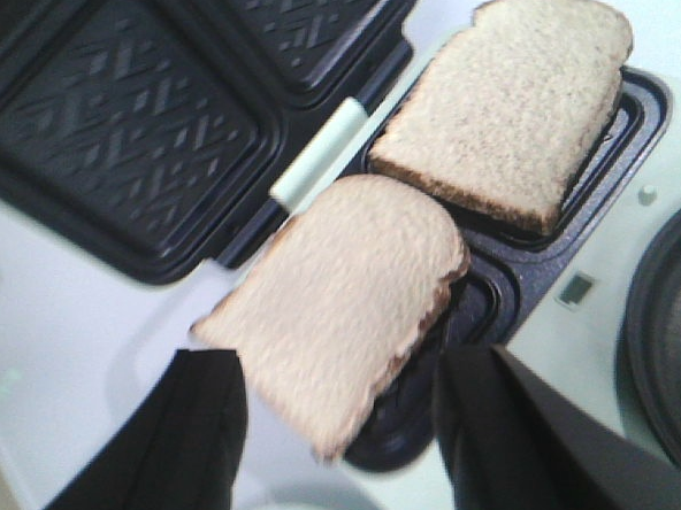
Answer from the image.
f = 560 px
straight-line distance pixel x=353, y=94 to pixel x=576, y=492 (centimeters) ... 30.0
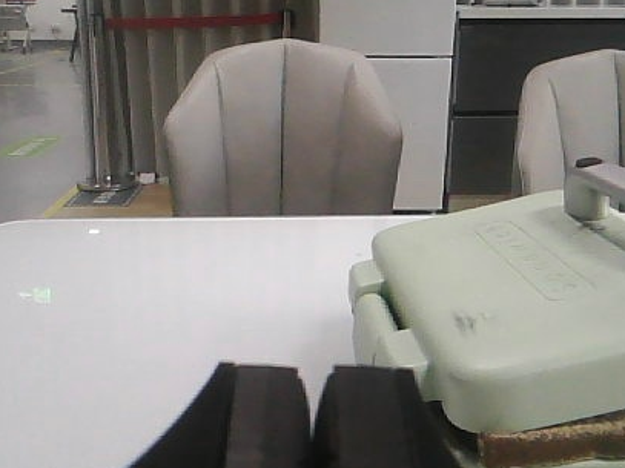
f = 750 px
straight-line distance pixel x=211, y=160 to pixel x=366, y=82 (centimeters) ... 35.9
